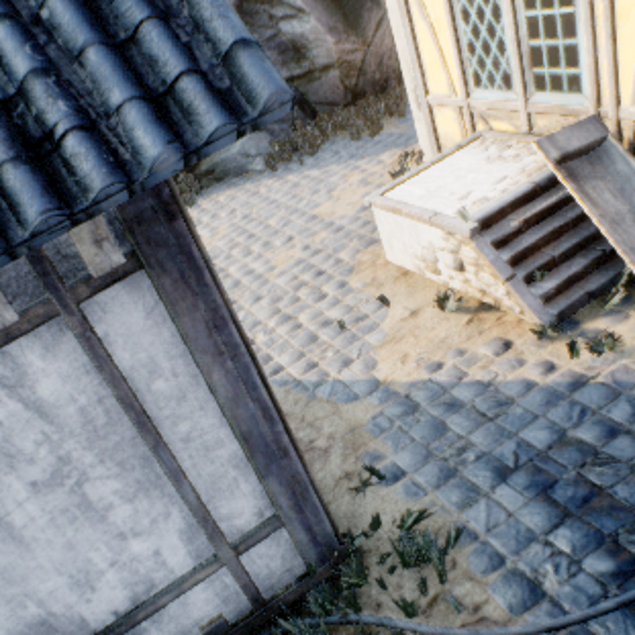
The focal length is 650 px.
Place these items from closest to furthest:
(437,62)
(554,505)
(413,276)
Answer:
1. (554,505)
2. (413,276)
3. (437,62)

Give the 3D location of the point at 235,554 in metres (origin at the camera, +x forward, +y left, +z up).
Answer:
(3.66, 0.48, -1.39)

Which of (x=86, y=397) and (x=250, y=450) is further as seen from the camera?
(x=250, y=450)

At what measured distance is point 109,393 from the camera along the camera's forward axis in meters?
3.02

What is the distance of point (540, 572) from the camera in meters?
3.70

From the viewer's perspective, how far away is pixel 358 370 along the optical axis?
5.88 m

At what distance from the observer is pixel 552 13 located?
6.10 m

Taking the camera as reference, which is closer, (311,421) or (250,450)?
(250,450)

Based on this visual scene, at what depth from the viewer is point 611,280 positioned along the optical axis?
566 cm

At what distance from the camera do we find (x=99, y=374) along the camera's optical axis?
296 cm

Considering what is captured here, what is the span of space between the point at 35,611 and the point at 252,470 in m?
1.34

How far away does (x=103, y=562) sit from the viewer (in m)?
3.28

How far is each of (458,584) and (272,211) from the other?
22.9 feet

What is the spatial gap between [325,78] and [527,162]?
6.44 meters

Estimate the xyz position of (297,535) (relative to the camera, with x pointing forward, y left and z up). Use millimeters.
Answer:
(3843, 133, -1339)

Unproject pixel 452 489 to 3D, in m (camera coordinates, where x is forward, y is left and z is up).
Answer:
(4.41, -0.90, -1.19)

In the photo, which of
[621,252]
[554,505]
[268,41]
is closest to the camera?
[554,505]

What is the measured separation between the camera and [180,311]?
9.93 ft

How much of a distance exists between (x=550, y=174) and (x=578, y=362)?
75.2 inches

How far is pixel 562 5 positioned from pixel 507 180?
1.45m

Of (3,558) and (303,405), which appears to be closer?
(3,558)

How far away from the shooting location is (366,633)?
3688 mm

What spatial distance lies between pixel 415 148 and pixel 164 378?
7677 millimetres
